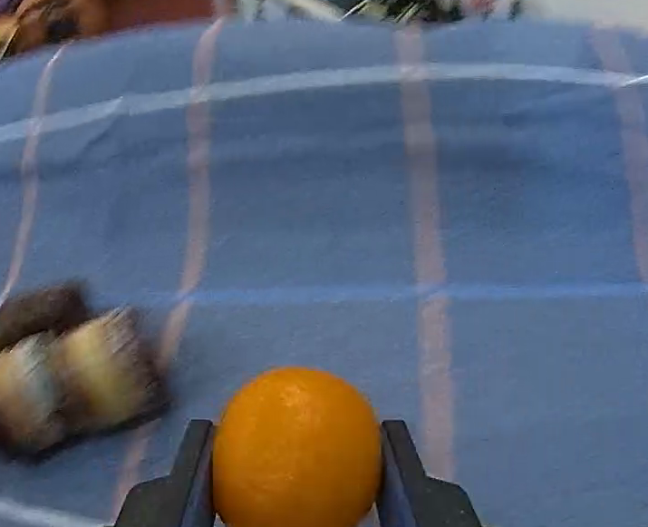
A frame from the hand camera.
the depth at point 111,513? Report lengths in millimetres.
Roughly 141 millimeters
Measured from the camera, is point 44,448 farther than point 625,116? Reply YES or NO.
NO
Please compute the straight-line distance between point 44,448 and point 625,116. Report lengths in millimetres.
Roughly 247 millimeters
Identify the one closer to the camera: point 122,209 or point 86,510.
Point 86,510
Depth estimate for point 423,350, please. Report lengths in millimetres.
Roughly 174 millimeters
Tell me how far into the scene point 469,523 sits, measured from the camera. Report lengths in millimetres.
Roughly 80 millimeters
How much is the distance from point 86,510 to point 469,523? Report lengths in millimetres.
Roughly 116 millimeters
